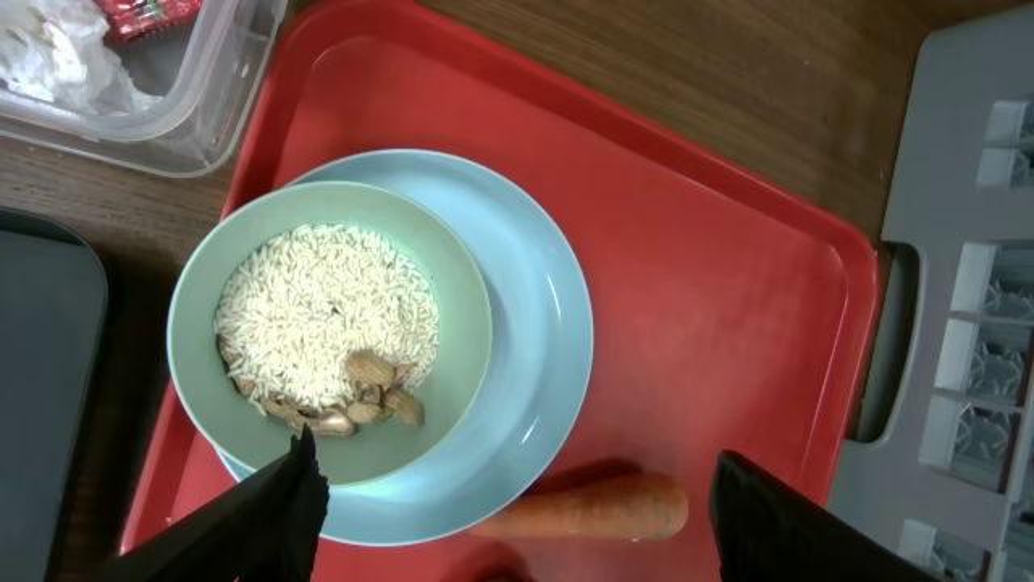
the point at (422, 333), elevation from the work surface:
15mm
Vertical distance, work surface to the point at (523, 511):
21mm
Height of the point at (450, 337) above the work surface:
22mm
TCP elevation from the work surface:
176mm
